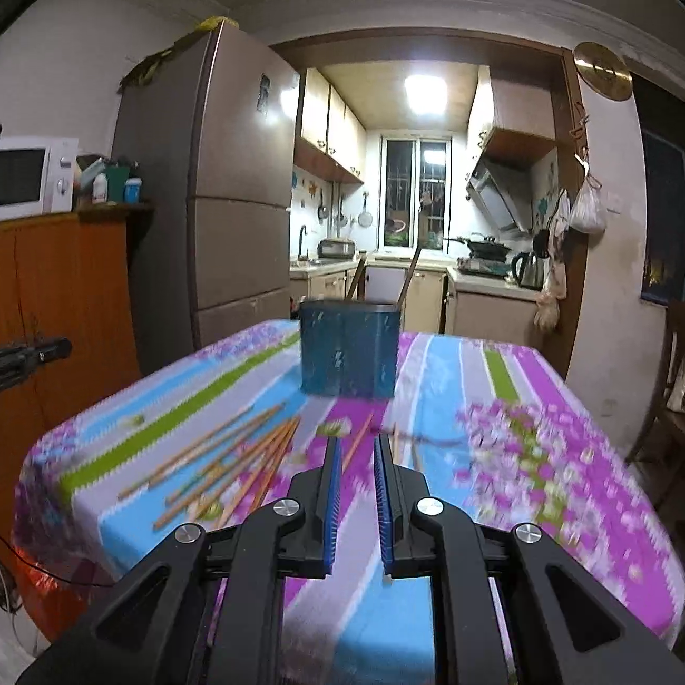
[request] Depth estimate for the blue perforated holder, please.
[reply] Its depth is about 46.0 cm.
[request] Depth estimate for the range hood, please.
[reply] Its depth is about 186.6 cm.
[request] Depth estimate for the tall refrigerator, please.
[reply] Its depth is about 73.9 cm.
[request] Exceeds 7 cm in width: the blue perforated holder? Yes or no?
[reply] Yes
[request] I want to know how far the blue perforated holder at x=350, y=339 is from the range hood at x=502, y=193.
[reply] About 206.5 cm.
